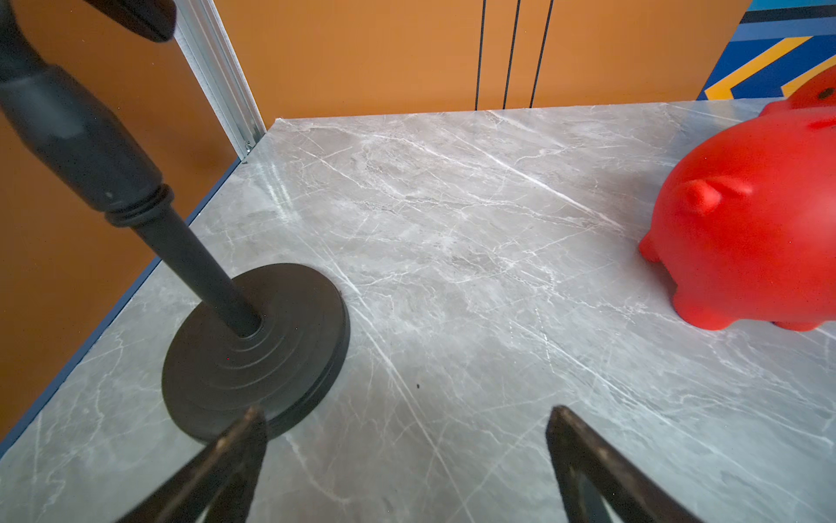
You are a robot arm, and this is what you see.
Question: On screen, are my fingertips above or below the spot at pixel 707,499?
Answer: In the camera image, the fingertips are above the spot at pixel 707,499.

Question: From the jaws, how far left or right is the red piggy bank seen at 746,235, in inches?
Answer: 6.3 in right to line up with the red piggy bank seen at 746,235.

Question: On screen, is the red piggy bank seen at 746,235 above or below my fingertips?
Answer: In the frame, the red piggy bank seen at 746,235 is above the fingertips.

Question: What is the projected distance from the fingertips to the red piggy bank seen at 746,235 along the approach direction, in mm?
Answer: The red piggy bank seen at 746,235: 64 mm.

